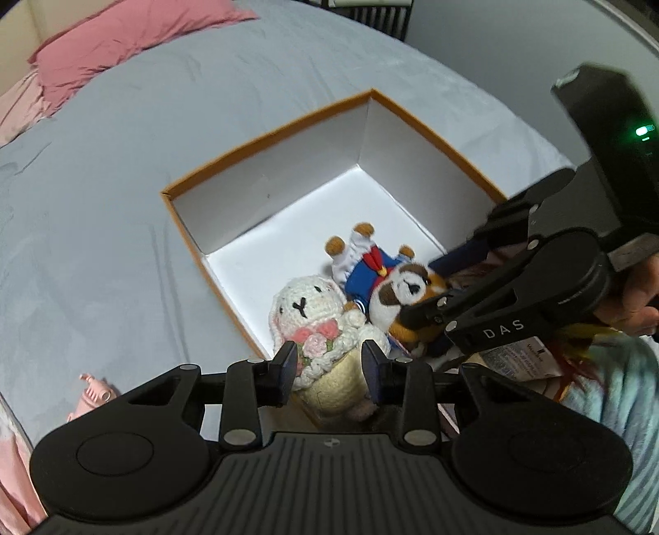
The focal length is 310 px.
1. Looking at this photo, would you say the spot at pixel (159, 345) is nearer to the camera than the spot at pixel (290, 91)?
Yes
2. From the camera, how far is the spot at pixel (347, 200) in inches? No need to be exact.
12 in
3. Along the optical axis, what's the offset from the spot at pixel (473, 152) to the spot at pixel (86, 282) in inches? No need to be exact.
-4 in
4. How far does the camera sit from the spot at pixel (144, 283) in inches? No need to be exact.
10 in
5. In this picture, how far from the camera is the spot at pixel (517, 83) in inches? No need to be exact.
30 in
